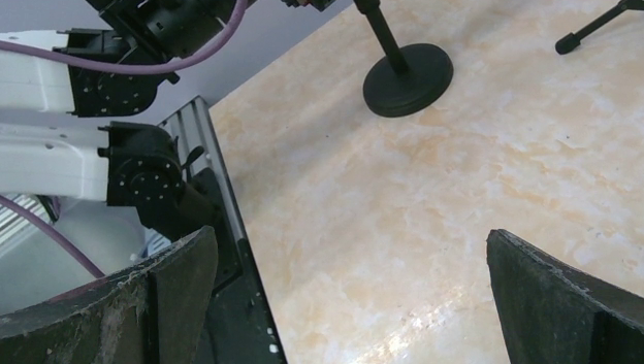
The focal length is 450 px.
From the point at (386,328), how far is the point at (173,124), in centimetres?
I'd say 54.3 centimetres.
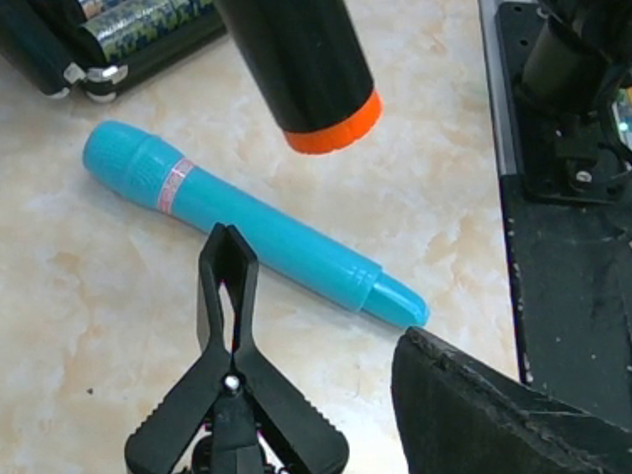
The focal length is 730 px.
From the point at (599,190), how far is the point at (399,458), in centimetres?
I'd say 23.5 centimetres.
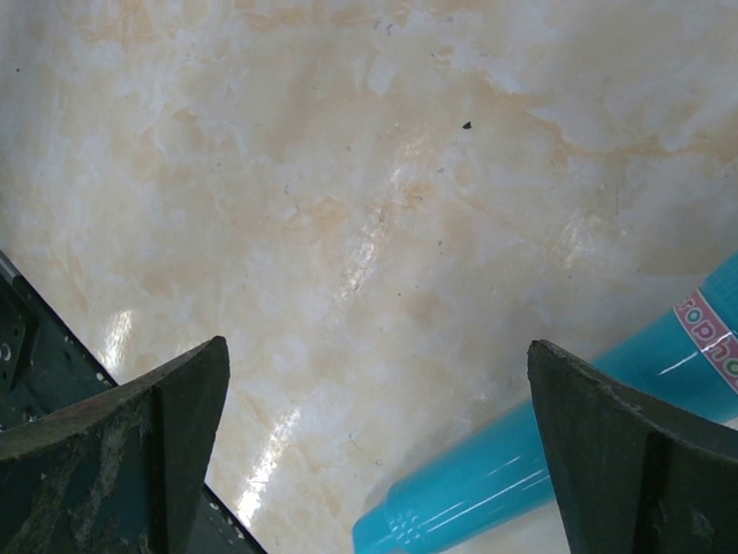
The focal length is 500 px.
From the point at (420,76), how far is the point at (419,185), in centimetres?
I'd say 4.5 centimetres.
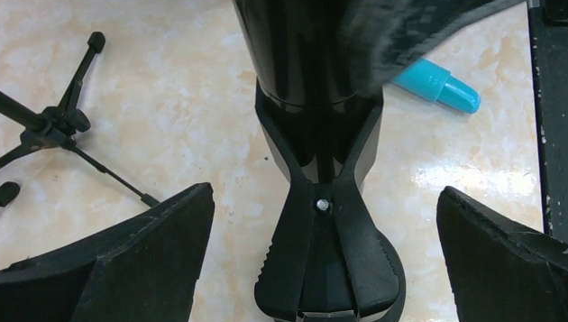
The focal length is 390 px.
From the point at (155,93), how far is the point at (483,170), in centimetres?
I'd say 32.2 centimetres.
